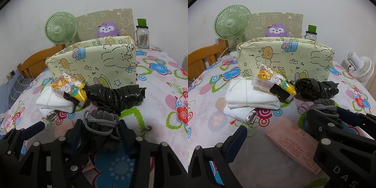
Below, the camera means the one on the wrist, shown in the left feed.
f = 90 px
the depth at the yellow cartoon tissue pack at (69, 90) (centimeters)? About 15.6 centimeters from the camera.
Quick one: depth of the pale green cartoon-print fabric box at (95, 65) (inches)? It's about 6.1 inches away.
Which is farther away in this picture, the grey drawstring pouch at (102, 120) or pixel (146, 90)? The more distant is pixel (146, 90).
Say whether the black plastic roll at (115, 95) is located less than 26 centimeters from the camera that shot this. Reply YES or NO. YES
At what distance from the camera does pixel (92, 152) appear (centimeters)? I'd estimate 10.6 centimeters.
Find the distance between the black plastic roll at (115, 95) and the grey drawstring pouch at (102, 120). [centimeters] Best guess: 5.1 centimeters.
